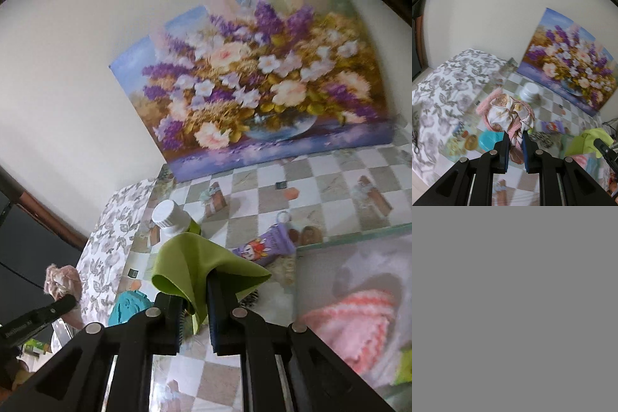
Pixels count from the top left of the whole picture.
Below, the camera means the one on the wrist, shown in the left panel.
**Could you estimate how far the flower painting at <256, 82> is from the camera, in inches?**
13.0

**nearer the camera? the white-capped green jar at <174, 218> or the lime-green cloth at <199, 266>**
lime-green cloth

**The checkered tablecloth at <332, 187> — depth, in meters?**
0.310

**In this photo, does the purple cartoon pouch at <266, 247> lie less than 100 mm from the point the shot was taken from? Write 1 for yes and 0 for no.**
0

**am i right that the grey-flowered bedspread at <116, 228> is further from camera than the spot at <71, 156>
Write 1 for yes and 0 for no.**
0

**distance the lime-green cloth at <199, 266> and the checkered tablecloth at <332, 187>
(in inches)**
12.8

